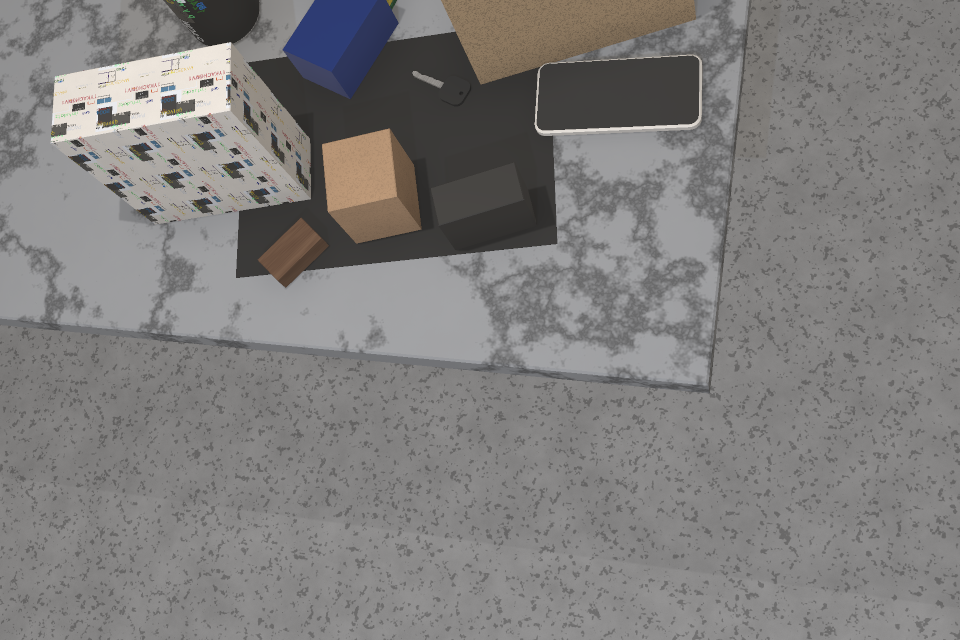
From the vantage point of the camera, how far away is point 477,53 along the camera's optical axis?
3.341 ft

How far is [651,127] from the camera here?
1005 mm

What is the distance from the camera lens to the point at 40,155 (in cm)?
115.9

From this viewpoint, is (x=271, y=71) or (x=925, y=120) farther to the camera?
(x=925, y=120)

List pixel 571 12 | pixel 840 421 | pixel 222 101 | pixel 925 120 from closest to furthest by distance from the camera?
pixel 222 101 → pixel 571 12 → pixel 840 421 → pixel 925 120

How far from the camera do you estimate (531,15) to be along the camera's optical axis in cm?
98.2

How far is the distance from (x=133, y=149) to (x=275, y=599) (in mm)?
919

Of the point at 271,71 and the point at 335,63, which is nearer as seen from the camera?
the point at 335,63

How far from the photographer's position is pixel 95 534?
179.8 cm

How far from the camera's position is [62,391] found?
188.9 cm

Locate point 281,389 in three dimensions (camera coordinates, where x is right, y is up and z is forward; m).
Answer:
(-0.305, -0.107, 1.799)

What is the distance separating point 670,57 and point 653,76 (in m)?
0.023

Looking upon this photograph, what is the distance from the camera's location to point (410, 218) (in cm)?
101.0

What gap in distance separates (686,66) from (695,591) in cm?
81.1

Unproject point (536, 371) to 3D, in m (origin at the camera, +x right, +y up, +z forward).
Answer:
(0.047, -0.043, 0.980)

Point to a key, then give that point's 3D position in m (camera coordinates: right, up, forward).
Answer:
[448, 88], at (-0.029, 0.212, 1.069)

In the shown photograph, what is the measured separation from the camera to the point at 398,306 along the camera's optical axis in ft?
3.339

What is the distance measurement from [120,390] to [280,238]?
931 mm
